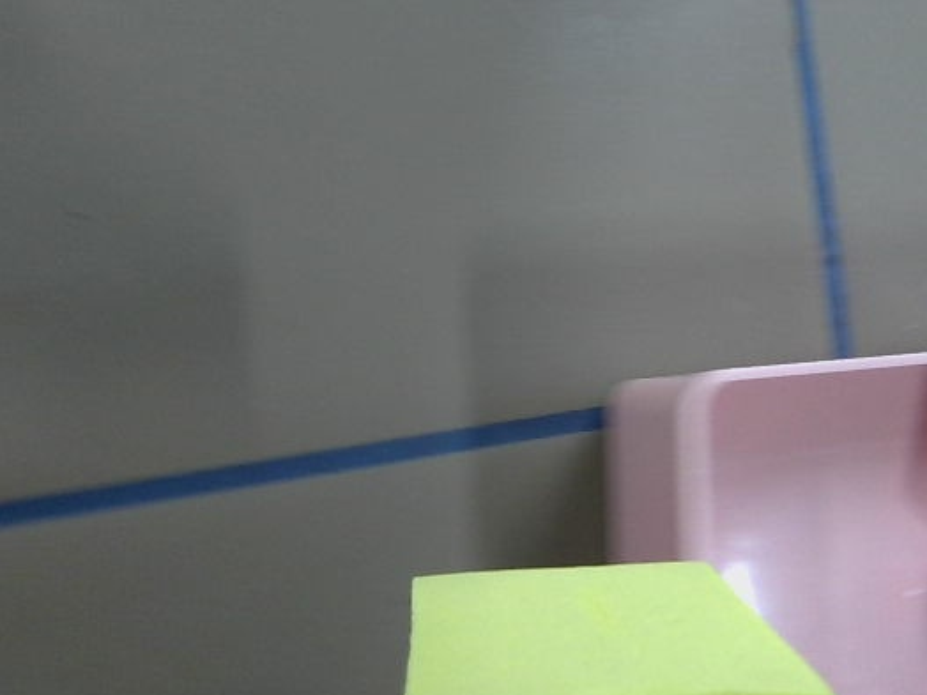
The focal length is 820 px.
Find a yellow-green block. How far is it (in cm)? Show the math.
Position in the image: (628, 642)
Edge pixels: (411, 641), (782, 641)
Apparent span = 782 - 411 = 371 px
True span ≈ 5.8 cm
Depth = focal length × true span / apparent span = 820 × 5.8 / 371 = 12.8 cm
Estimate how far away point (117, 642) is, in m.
0.308
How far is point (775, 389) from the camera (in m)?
0.376
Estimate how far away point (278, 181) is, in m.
0.330
